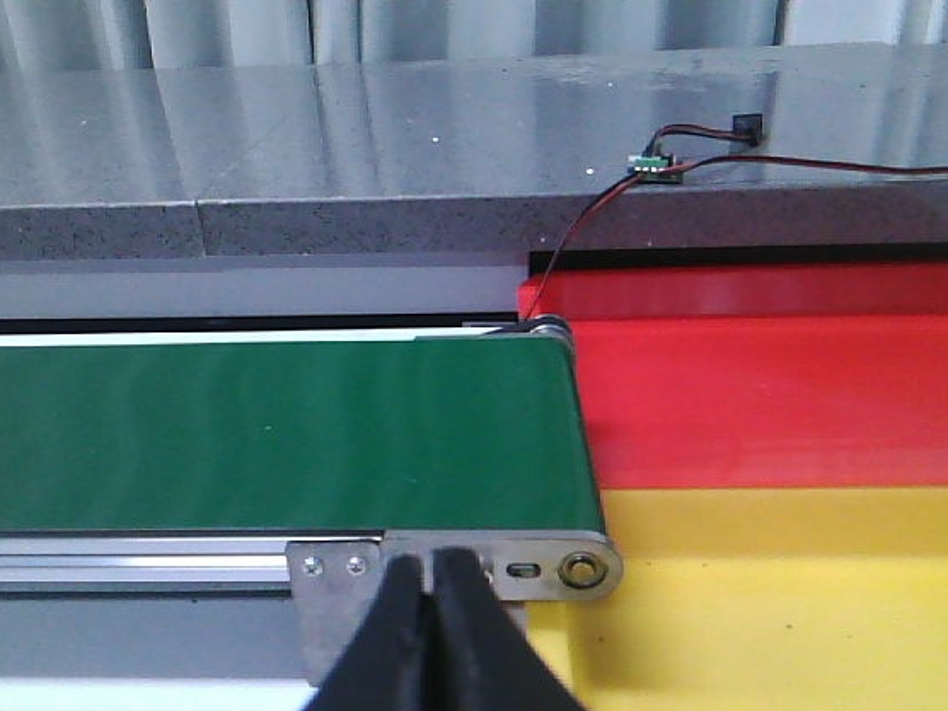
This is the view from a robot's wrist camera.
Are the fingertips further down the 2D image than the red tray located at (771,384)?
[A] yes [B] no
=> [A] yes
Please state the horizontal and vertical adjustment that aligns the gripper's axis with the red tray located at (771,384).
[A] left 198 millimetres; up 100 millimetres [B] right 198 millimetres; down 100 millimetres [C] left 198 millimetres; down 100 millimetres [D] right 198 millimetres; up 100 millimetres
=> [B] right 198 millimetres; down 100 millimetres
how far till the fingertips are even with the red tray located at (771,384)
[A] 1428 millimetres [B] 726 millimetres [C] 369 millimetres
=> [C] 369 millimetres
